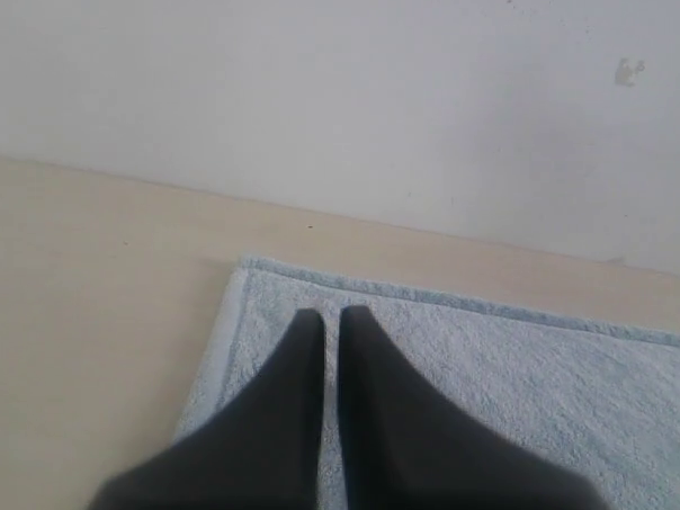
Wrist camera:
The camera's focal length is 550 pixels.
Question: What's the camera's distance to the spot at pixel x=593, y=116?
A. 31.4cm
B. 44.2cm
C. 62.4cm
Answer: C

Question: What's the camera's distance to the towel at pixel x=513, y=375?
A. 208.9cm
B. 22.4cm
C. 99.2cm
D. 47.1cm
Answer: D

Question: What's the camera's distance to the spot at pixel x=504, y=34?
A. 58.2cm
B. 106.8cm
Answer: A

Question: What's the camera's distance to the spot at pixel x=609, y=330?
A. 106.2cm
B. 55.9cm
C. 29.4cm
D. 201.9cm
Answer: B

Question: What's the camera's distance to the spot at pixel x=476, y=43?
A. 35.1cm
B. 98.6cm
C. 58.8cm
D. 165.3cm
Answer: C

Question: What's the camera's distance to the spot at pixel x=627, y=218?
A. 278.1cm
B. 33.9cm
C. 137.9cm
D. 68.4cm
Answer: D

